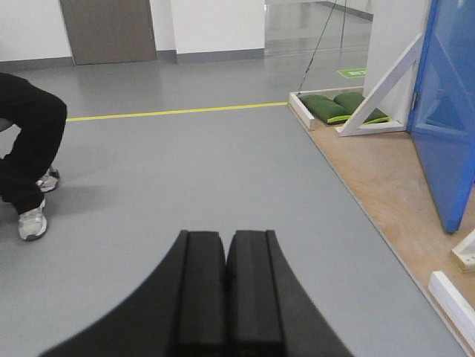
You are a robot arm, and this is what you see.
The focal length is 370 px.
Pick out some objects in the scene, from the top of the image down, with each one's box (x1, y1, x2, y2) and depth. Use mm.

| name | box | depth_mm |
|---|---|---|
| gray door | [60, 0, 157, 65] | 3994 |
| blue door | [408, 0, 475, 232] | 1610 |
| white wooden frame | [336, 33, 423, 137] | 1994 |
| white wooden frame | [289, 86, 363, 131] | 2268 |
| green sandbag | [333, 92, 390, 123] | 2489 |
| green sandbag | [300, 95, 351, 124] | 2377 |
| white sneaker | [36, 174, 59, 193] | 1847 |
| white sneaker | [19, 199, 48, 241] | 1519 |
| white wooden frame | [451, 231, 475, 272] | 1250 |
| white wooden frame | [428, 271, 475, 350] | 1043 |

